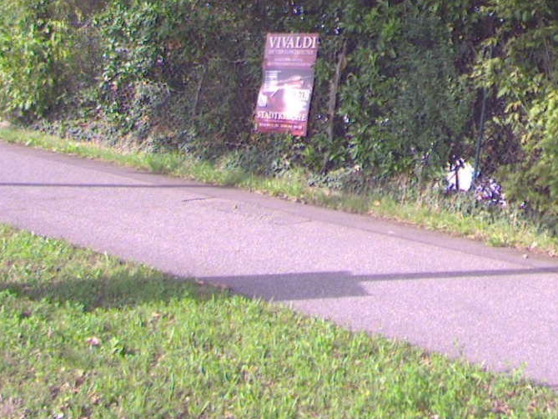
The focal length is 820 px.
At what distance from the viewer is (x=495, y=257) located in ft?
22.8

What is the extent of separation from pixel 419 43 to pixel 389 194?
169 centimetres

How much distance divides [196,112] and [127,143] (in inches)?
52.7

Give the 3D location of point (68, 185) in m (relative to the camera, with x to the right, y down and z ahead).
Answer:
(-2.18, -0.27, 9.34)

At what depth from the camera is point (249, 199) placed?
9.04 meters

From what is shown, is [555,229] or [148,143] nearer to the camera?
[555,229]

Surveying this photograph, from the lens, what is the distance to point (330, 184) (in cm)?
947

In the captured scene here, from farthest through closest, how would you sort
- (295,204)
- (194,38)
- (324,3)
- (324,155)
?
(194,38), (324,3), (324,155), (295,204)

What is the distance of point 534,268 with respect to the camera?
666 centimetres

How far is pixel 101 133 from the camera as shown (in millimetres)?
12257

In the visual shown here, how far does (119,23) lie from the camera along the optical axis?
1199 centimetres

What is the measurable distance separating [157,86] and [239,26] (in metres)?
1.41

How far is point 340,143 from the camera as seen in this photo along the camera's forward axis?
948cm

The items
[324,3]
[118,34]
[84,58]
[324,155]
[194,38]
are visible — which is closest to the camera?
[324,155]

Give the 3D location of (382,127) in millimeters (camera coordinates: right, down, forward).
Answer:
(1143, -866, 9062)

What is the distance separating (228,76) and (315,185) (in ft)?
7.77

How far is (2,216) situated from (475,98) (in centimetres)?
447

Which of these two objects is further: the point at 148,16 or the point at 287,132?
the point at 148,16

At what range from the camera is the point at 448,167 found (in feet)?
28.7

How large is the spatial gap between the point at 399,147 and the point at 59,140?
5.77m

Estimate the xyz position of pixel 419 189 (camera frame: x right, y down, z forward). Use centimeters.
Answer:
(149, -20, 868)

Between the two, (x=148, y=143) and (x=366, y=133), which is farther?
(x=148, y=143)

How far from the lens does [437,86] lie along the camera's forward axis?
8.51m
